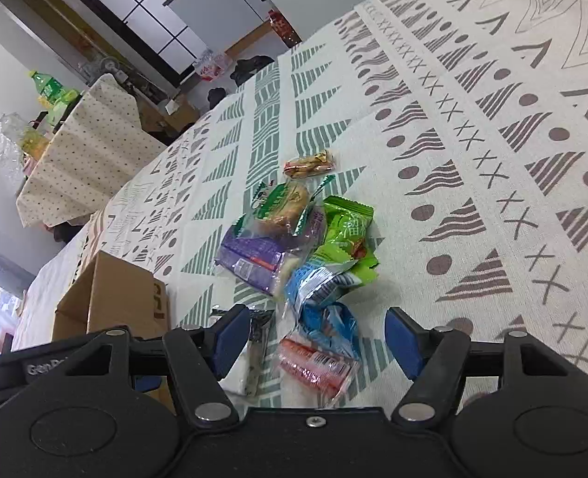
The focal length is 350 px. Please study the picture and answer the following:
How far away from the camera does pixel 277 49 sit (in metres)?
1.982

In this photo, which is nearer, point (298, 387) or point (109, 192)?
point (298, 387)

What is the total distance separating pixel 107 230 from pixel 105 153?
316 mm

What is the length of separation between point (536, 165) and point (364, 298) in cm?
15.4

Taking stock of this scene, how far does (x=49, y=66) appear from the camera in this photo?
1.423 metres

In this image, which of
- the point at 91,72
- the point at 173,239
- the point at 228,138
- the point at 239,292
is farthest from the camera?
the point at 91,72

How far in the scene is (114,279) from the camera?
1.084 feet

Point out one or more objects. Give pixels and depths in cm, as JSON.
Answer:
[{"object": "cloth-covered table", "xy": [515, 132], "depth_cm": 21.3}, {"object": "box", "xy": [115, 294], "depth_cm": 32.0}, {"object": "small loose snack", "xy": [308, 164], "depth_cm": 33.9}, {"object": "blue packet", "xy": [329, 327], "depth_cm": 20.4}, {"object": "red packet", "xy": [313, 364], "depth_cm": 21.6}]

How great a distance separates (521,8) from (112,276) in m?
0.528

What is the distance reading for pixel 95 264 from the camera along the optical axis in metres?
0.327

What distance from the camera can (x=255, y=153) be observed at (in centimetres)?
46.0

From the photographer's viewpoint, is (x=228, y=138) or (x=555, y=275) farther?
(x=228, y=138)

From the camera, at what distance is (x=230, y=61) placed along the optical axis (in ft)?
7.907

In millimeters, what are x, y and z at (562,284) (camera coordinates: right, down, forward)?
(148, 27, 148)

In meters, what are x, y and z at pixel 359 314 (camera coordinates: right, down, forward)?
(0.044, 0.051, 0.230)

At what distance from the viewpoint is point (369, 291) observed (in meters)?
0.234

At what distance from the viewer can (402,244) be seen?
0.772ft

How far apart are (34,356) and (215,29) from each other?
2.894m
